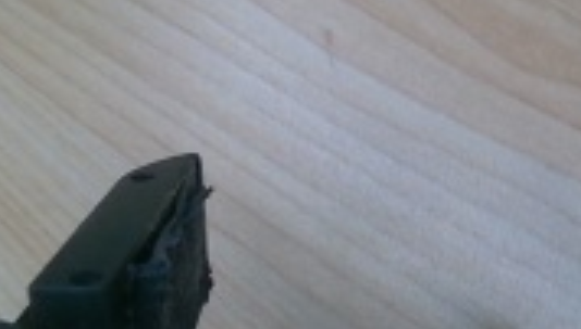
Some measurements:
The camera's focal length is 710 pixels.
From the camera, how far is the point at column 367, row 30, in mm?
155 millimetres
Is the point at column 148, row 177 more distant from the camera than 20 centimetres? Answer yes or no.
no
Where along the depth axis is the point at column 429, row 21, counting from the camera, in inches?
6.2 inches
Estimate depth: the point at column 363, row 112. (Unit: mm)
146 millimetres
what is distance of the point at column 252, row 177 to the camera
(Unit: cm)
14.0 centimetres
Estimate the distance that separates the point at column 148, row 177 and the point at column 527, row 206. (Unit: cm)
7.7 centimetres
